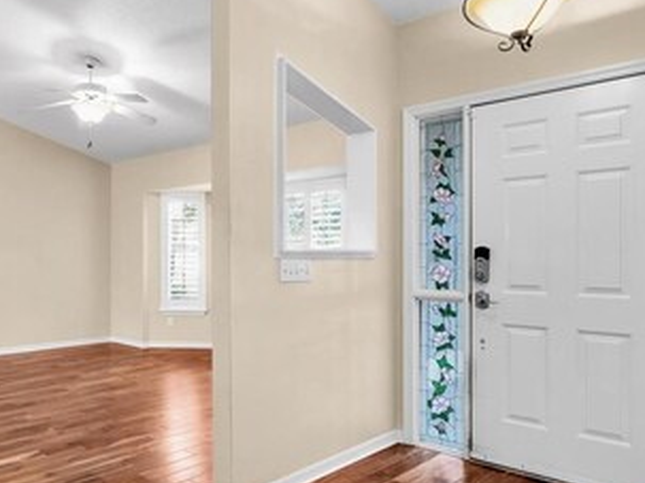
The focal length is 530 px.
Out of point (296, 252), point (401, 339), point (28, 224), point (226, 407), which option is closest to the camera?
point (226, 407)

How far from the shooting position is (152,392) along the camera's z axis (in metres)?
4.63

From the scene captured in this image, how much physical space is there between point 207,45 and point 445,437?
11.0 feet

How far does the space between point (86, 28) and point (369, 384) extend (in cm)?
338

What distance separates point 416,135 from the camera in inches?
149

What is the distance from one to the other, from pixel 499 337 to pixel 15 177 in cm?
587

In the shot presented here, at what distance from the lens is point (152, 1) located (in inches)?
142

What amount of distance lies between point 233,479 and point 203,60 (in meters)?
3.48

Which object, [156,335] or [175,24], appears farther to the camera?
[156,335]

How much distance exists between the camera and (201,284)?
7503 mm

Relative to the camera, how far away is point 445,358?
3.73 metres

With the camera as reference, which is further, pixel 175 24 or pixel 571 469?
pixel 175 24

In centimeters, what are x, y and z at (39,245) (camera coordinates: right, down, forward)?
(-386, 5, 653)

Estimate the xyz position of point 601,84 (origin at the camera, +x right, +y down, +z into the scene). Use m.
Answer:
(1.35, -0.81, 3.24)

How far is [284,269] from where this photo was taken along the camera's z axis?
278 centimetres

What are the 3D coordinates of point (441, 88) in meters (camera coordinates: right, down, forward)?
(0.67, -0.96, 3.68)

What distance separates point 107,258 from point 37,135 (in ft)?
6.81

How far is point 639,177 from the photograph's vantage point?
10.3ft

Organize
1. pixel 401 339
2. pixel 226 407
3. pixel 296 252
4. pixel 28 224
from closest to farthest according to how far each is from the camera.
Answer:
pixel 226 407 < pixel 296 252 < pixel 401 339 < pixel 28 224

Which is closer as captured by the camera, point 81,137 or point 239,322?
point 239,322

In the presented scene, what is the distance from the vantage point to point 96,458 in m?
2.98

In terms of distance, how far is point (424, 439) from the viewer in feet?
12.2

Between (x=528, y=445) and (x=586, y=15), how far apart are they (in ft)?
7.68
